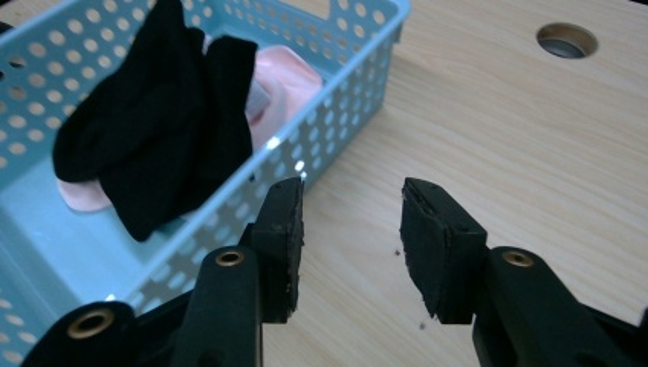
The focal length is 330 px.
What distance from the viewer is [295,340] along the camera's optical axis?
0.622 ft

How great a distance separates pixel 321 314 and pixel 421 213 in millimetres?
133

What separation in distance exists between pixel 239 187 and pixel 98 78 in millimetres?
208

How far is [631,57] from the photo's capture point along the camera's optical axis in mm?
278

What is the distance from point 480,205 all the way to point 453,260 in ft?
0.557

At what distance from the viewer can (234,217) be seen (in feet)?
0.547

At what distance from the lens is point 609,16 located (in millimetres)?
306

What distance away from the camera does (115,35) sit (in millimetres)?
263

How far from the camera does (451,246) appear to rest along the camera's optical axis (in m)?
0.071

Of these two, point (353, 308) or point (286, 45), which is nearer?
point (353, 308)

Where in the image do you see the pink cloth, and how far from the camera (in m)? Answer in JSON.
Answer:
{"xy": [278, 81], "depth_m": 0.269}

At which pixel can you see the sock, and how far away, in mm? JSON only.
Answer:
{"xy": [153, 115], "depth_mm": 216}

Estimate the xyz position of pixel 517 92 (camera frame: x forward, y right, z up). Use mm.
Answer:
(268, 157, 74)

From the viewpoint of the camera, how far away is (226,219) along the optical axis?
162mm

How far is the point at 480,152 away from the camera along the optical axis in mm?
243

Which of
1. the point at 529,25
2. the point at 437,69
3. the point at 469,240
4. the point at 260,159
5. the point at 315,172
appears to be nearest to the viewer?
the point at 469,240

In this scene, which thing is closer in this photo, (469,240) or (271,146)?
(469,240)

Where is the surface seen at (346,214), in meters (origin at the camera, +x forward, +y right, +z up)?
(0.225, 0.015, -0.021)
